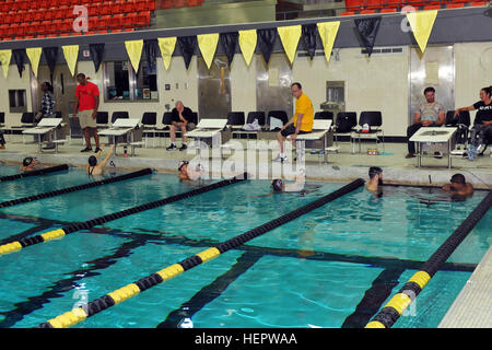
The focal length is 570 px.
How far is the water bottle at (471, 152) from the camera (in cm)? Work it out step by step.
Edge pixels: (471, 144), (471, 160)
True size ~ 27.2 cm
Size in the image = 160 - 144 = 16 px
Distance from the camera = focal length * true size / size in the image = 570 * 27.2 / 16 = 969.0 cm
